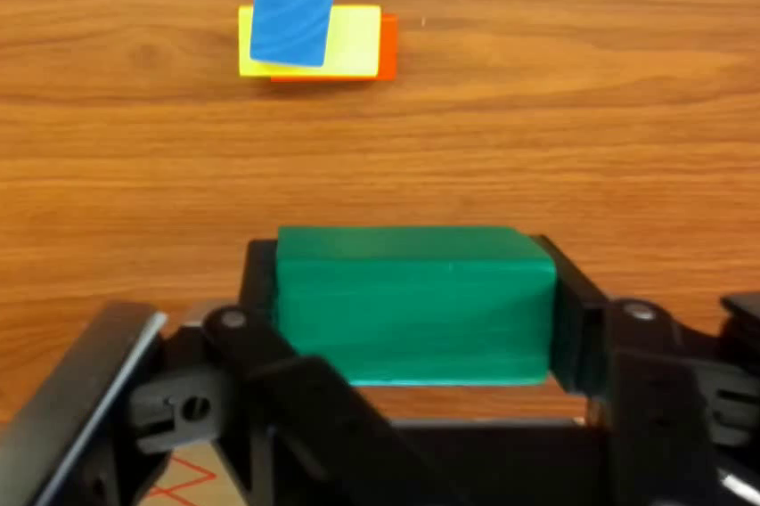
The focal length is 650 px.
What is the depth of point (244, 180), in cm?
36.4
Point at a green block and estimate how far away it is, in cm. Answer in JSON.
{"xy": [417, 303], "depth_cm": 14.6}
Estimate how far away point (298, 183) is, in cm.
36.4
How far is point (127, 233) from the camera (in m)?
0.37
